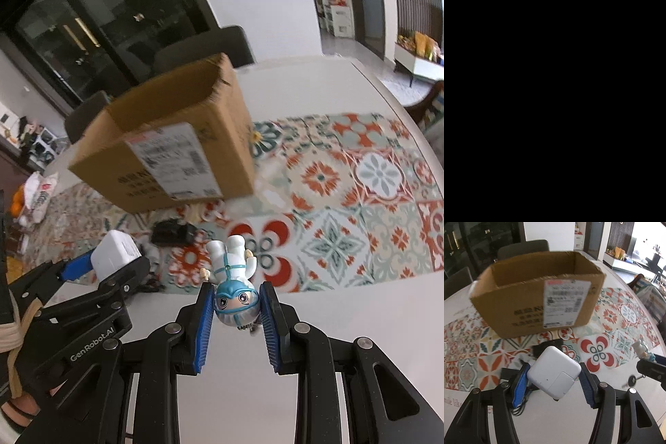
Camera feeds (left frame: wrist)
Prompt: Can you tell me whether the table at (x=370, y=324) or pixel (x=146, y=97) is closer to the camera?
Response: the table at (x=370, y=324)

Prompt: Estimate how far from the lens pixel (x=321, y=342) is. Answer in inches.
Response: approx. 2.3 in

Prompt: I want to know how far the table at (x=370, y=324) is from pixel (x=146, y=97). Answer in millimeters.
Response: approx. 439 mm

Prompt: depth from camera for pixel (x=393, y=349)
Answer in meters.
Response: approx. 0.141 m

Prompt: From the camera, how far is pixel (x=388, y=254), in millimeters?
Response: approx. 189 mm

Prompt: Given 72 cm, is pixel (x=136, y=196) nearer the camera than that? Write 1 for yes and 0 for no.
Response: 1

